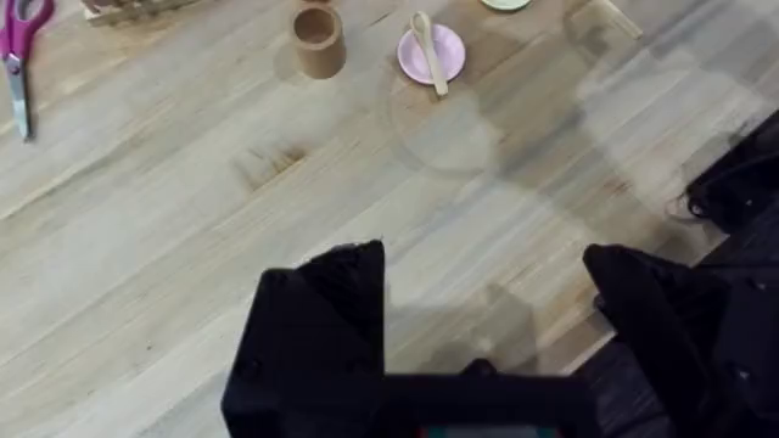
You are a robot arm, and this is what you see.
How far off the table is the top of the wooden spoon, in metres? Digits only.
0.016
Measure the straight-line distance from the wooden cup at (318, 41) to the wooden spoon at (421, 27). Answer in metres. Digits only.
0.123
